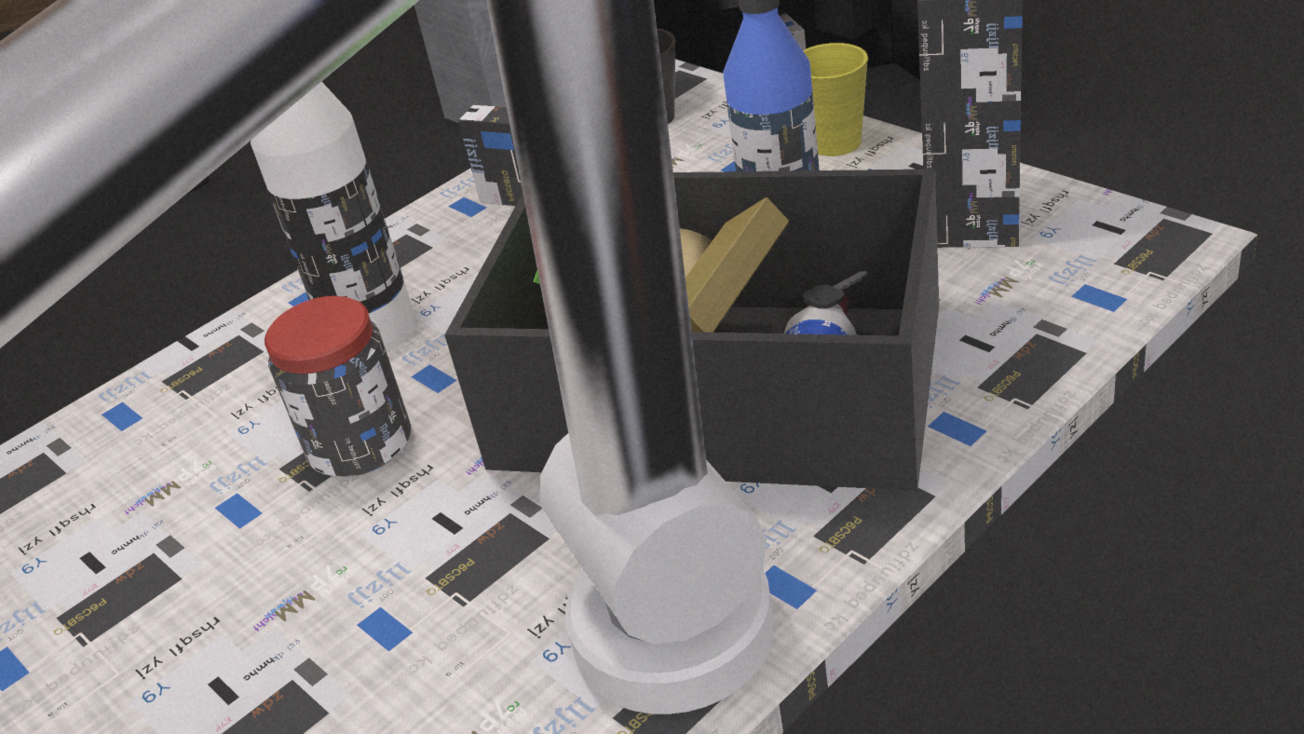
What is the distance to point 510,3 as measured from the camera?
1.836 ft

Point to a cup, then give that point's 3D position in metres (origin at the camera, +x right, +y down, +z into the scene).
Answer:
(837, 96), at (0.160, -0.234, 1.193)

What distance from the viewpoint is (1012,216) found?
1069 millimetres

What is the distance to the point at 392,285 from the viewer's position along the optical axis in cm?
108.5

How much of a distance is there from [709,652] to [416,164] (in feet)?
7.127

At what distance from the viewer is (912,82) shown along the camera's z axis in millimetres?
2758

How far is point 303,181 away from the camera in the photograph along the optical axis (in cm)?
100.2

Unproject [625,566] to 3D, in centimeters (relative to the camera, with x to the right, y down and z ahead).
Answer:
(-1.4, 10.2, 70.5)

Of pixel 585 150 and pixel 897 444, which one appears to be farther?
pixel 897 444

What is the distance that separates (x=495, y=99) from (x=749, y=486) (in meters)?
1.994

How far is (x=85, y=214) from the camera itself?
416 mm

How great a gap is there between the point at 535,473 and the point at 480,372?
91mm

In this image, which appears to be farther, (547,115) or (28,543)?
(28,543)

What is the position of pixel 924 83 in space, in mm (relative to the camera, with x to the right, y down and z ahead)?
(200, -208, 1014)

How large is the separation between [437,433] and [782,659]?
13.27 inches

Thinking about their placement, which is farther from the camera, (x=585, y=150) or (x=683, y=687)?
(x=683, y=687)

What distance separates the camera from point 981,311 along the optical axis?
3.376 feet

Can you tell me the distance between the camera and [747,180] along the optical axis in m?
1.000
